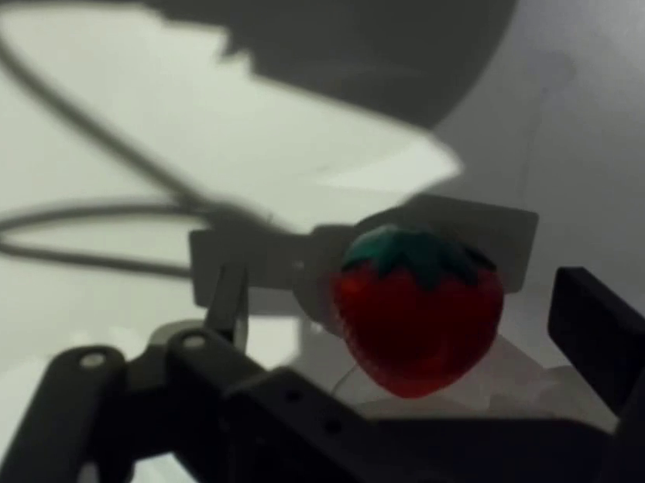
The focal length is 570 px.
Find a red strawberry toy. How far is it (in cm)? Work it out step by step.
Location: (417, 286)
Endpoints: (337, 276), (488, 348)
Size in pixels = √((488 − 337)² + (348 − 276)²) = 167 px
True size ≈ 4.6 cm
Distance from the camera = focal length × true size ÷ size in pixels = 570 × 4.6 ÷ 167 = 15.7 cm
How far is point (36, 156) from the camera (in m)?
0.17
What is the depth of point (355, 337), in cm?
15.7
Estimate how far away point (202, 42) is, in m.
0.16
